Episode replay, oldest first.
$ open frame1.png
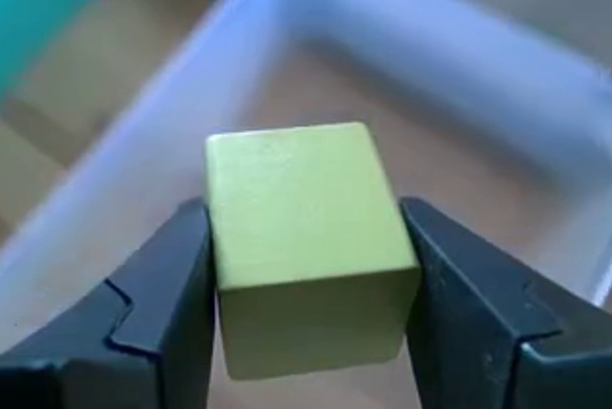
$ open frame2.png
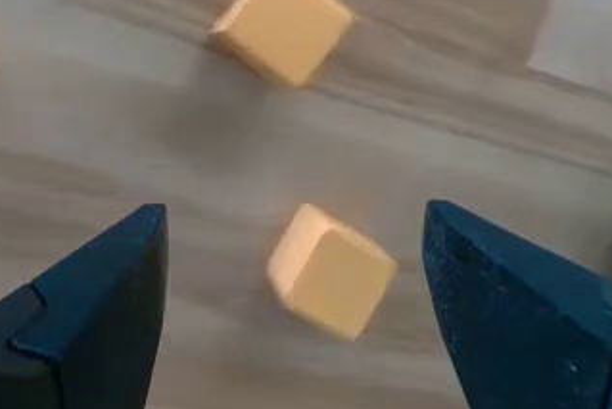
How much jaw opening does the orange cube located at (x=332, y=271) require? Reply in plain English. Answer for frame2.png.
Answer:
Maybe 0.04 m.
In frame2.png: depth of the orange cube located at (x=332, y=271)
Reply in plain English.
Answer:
Maybe 0.20 m.
